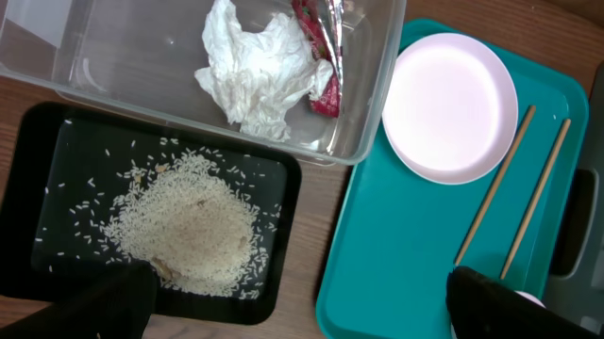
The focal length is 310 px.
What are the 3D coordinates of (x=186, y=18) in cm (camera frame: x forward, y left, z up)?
(33.9, 13.0, 17.0)

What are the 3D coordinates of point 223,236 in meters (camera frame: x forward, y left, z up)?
(0.350, 0.091, -0.076)

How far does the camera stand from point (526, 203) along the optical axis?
420 millimetres

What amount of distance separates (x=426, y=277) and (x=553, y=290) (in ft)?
0.605

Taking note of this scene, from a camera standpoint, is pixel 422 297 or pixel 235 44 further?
pixel 422 297

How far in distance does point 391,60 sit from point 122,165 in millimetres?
296

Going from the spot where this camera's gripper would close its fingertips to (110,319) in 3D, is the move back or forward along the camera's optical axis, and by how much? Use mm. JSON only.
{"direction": "back", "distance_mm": 21}

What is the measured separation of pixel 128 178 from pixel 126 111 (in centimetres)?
7.2

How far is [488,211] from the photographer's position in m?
0.410

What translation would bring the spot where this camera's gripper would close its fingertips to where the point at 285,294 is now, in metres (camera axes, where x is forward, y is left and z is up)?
(0.271, 0.020, -0.114)

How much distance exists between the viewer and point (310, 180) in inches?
14.59

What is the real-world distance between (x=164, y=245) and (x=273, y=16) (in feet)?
0.948

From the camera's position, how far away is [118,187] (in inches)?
13.02

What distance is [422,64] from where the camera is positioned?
0.387 metres

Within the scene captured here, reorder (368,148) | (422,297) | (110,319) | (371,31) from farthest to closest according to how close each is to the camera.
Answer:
(422,297), (371,31), (368,148), (110,319)

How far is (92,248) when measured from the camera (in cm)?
32.7

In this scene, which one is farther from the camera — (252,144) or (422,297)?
(422,297)

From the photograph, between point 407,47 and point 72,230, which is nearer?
point 72,230

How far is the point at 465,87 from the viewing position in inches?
15.69

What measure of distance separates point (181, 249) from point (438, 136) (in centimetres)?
34.1

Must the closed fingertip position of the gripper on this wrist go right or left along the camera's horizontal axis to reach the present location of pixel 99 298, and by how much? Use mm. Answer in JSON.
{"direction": "left", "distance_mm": 46}

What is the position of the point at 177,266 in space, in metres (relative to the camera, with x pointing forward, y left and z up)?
(0.342, 0.140, -0.108)

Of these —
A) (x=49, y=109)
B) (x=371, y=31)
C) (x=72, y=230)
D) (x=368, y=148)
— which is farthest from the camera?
(x=371, y=31)

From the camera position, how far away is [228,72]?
32.0 cm

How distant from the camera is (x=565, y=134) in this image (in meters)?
0.427

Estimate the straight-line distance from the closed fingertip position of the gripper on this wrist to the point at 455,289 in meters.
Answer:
0.047

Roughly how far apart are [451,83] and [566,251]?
279mm
